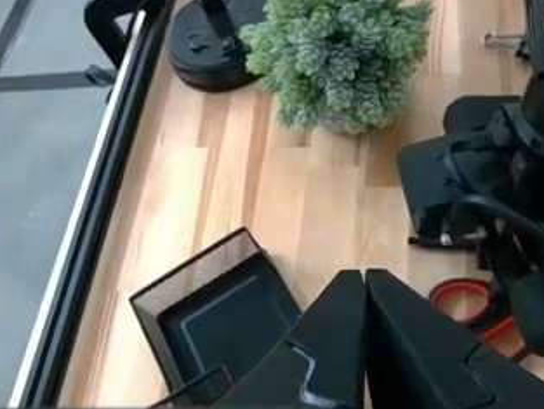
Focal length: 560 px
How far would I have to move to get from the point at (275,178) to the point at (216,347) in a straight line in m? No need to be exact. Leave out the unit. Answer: 0.15
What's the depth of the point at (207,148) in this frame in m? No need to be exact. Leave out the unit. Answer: 0.54
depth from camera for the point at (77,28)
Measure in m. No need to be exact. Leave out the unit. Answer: 2.09
